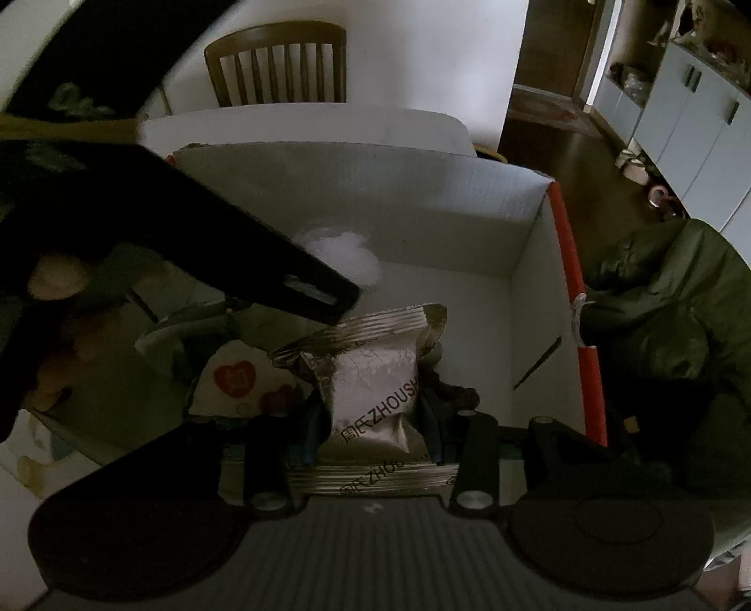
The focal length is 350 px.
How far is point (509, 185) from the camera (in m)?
0.20
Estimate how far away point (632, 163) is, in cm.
145.5
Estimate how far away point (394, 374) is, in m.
0.12
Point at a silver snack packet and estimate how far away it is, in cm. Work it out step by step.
Location: (361, 361)
Edges: (355, 317), (381, 460)
Span in pixels = √((381 - 355)² + (460 - 317)²) = 145 px
True span ≈ 5.0 cm
Distance from the camera = focal length × true span / span in pixels = 350 × 5.0 / 145 = 12.1 cm
